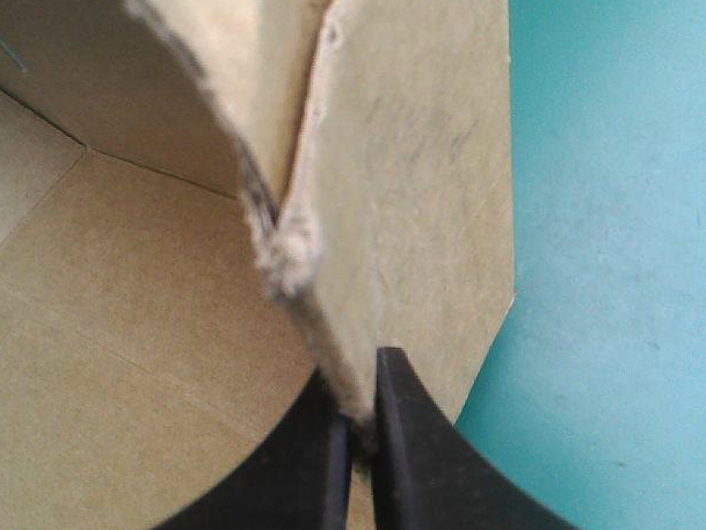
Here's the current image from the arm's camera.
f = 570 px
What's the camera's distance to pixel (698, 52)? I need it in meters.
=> 0.298
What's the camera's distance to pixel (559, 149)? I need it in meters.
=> 0.305
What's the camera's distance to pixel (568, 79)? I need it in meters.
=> 0.315
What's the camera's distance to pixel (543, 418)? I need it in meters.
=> 0.268
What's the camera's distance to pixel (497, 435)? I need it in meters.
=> 0.271
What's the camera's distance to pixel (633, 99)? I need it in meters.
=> 0.301
